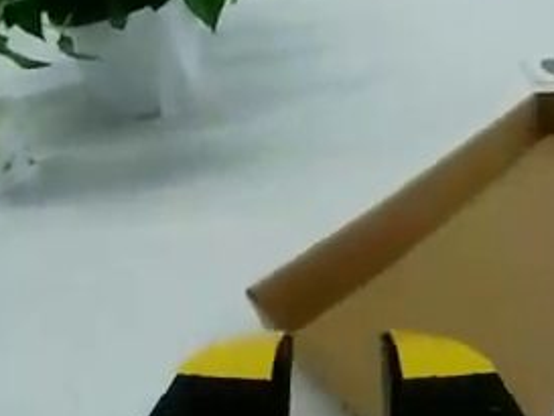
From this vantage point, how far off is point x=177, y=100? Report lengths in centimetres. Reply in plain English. Looking through the camera, point x=177, y=100 is about 45.4 cm away.
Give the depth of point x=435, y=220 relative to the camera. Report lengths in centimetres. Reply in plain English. The picture puts point x=435, y=220 at a depth of 28.2 cm.
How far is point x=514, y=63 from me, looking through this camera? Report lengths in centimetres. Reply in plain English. The camera depth at point x=514, y=63 is 43.3 cm.
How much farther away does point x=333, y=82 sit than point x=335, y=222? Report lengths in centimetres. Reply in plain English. The difference in camera distance, point x=333, y=82 minus point x=335, y=222, is 12.8 cm.
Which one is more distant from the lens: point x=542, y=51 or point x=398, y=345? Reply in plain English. As for point x=542, y=51 and point x=398, y=345, the farther away is point x=542, y=51.
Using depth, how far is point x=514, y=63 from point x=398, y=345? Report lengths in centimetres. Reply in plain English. The actual distance between point x=514, y=63 and point x=398, y=345 is close to 46.0 cm.
